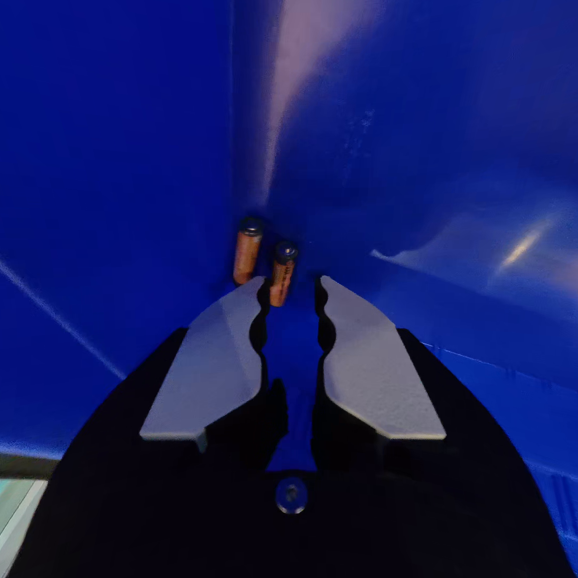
Pixel (44, 555) sits 0.044 m from the camera.
The estimated depth of pixel (314, 318) from the camera is 0.164 m.
The distance of pixel (104, 337) from pixel (129, 204) is about 0.037 m.
